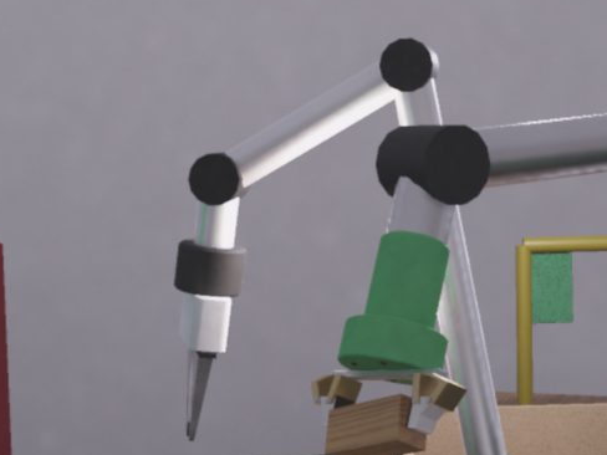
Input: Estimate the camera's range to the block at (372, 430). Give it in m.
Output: approximately 1.10 m
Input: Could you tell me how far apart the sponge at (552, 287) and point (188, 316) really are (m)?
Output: approximately 0.81 m
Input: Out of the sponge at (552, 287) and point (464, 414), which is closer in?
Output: point (464, 414)
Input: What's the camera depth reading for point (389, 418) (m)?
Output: approximately 1.09 m
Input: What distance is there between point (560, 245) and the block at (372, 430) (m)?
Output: approximately 1.06 m
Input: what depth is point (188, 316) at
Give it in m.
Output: approximately 1.47 m
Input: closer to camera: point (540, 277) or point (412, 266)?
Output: point (412, 266)
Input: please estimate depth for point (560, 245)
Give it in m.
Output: approximately 2.10 m
